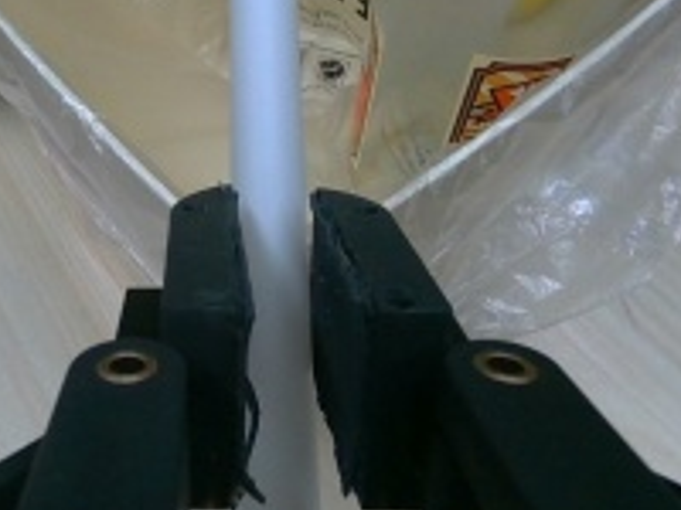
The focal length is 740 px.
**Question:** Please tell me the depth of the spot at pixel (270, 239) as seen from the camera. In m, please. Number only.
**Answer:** 0.10

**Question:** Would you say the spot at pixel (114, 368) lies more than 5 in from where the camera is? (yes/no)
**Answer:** No.

